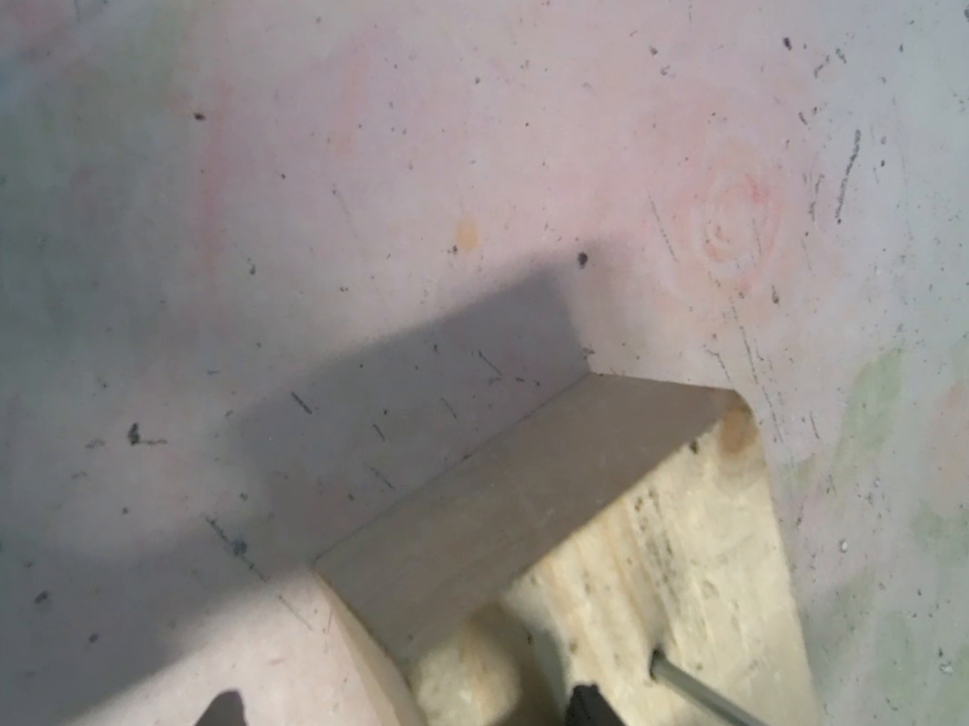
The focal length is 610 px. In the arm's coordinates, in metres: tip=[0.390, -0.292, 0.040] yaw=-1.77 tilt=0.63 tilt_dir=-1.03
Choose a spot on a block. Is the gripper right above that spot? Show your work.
Block: at (683, 571)
Going straight down, the gripper lands at: (402, 700)
Error right in the picture ≈ 0.046 m
Error up in the picture ≈ 0.014 m
Picture right, in the arm's axes = (cos(yaw), sin(yaw)) = (cos(-1.77), sin(-1.77)) = (-0.198, -0.980)
Picture up, in the arm's axes = (-sin(yaw), cos(yaw)) = (0.980, -0.198)
Move = error right × picture right + error up × picture up = 0.046 × (-0.198, -0.980) + 0.014 × (0.980, -0.198) = (0.005, -0.048) m
Target = tip + move = (0.390, -0.292) + (0.005, -0.048) = (0.395, -0.340) m
Distance to move = √(0.005² + (-0.048)²) = 0.048 m
Lined up (within 0.02 m)? 0.048 ≥ 0.02, so no
